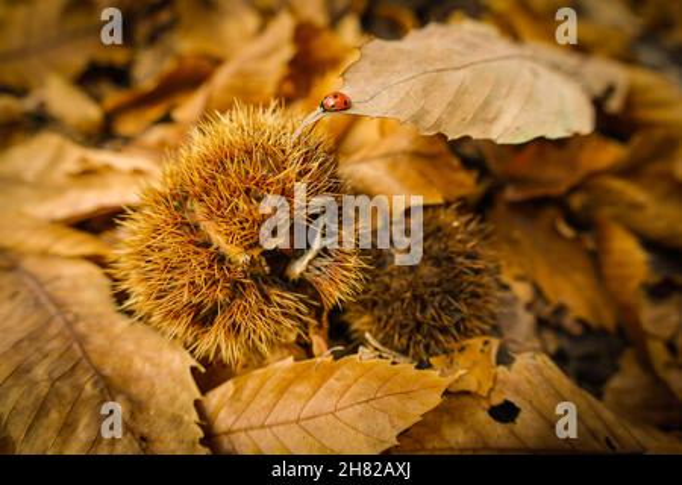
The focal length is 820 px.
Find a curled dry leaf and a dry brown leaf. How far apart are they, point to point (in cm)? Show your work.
Curled dry leaf: at (467, 87), depth ≈ 21.0 cm
Dry brown leaf: at (319, 405), depth ≈ 19.5 cm
Gap across the image ≈ 8.7 cm
Depth gap = 21.0 - 19.5 = 1.5 cm
Distance = sqrt(gap across the image^2 + depth gap^2) = sqrt(8.7^2 + 1.5^2) = 8.8 cm
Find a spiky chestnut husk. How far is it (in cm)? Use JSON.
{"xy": [222, 246], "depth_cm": 19.5}
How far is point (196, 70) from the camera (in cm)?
27.3
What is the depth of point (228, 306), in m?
0.195
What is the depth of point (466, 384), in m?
0.207
